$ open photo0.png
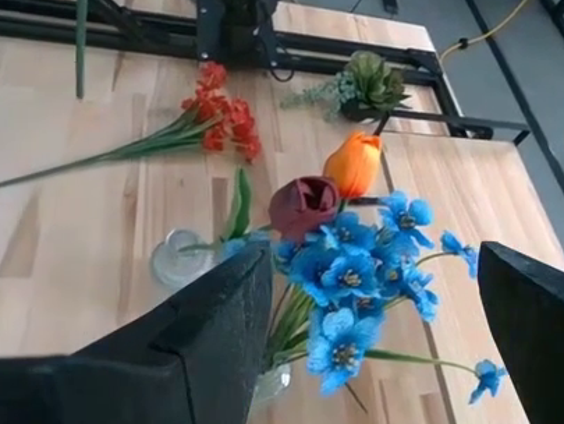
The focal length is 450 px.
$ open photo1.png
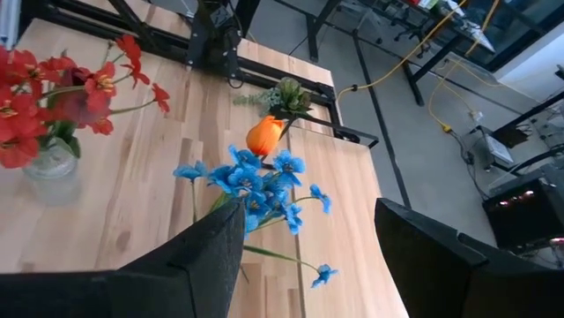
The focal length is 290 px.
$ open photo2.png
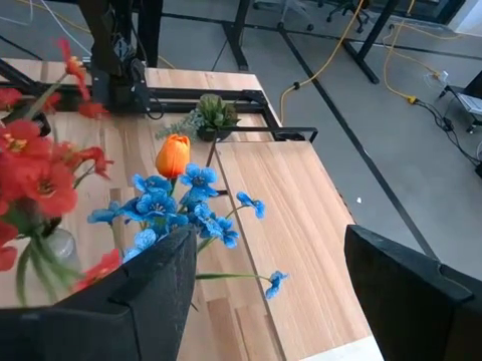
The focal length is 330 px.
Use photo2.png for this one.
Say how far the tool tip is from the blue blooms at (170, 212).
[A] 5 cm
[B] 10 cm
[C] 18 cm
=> C
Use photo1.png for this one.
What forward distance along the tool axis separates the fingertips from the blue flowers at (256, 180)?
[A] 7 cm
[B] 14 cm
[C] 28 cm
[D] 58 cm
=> B
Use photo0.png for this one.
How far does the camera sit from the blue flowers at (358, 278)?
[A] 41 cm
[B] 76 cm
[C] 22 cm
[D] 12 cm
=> C
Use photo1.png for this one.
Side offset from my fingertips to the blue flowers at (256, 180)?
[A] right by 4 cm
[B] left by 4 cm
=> B
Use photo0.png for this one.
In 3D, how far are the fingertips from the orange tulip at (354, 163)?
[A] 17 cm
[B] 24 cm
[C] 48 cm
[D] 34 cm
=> A
